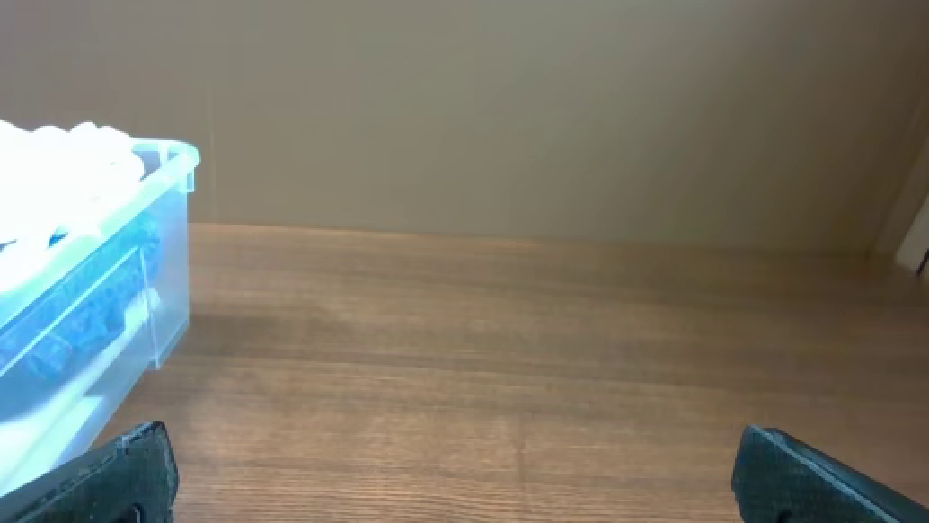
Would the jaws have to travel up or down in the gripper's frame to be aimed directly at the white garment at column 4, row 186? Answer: Down.
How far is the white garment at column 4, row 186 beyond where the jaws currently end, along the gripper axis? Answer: 9.1 in.
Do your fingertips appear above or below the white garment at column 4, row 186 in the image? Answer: Below.
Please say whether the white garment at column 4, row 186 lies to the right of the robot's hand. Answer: No.
